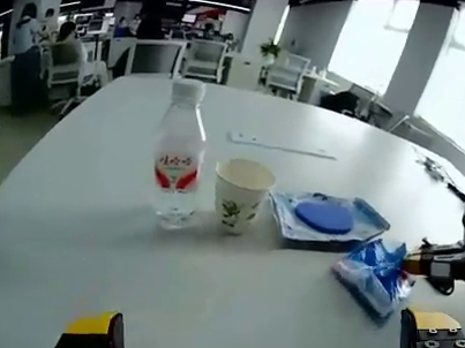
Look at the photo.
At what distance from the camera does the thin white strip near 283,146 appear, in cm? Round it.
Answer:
59 centimeters
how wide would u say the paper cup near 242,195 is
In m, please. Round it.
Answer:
0.06 meters
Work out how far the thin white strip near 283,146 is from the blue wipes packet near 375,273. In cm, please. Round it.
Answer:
40 centimeters
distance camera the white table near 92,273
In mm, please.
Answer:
213 millimeters
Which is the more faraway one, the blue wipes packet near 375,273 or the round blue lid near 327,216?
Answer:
the round blue lid
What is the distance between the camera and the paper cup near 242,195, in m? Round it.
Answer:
0.27 meters
